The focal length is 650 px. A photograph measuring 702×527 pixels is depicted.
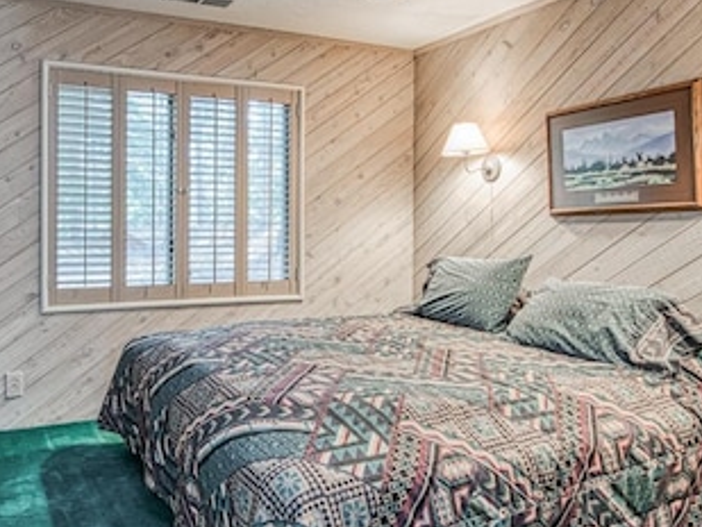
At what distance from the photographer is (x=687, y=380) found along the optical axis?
2637mm

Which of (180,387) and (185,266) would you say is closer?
(180,387)

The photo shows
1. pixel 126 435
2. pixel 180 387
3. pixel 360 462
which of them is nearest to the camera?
pixel 360 462

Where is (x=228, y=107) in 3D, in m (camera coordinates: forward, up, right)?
(4.25, 1.06, -0.84)

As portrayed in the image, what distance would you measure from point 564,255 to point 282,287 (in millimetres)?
1849

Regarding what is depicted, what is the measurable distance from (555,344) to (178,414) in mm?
1673

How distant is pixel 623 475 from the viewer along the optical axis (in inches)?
87.8

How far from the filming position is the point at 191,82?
4.08m

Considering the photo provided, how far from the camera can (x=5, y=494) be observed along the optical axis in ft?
9.33

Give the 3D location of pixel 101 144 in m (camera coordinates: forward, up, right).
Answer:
(3.82, 0.74, -1.56)

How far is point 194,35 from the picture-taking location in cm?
408

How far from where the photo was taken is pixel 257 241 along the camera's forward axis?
447 cm

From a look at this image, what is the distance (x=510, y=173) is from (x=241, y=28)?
78.5 inches

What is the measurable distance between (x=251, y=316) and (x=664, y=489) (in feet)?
9.00

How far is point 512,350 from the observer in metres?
2.99

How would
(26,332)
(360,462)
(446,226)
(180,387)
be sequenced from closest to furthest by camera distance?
(360,462) → (180,387) → (26,332) → (446,226)

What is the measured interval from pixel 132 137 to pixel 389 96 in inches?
78.6

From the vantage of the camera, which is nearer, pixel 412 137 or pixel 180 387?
pixel 180 387

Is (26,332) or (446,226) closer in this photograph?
(26,332)

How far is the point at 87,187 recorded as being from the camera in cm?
379

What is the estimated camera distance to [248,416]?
2005 millimetres

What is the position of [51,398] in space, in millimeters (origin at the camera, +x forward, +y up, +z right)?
(3784, -816, -1826)

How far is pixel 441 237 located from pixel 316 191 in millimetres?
949
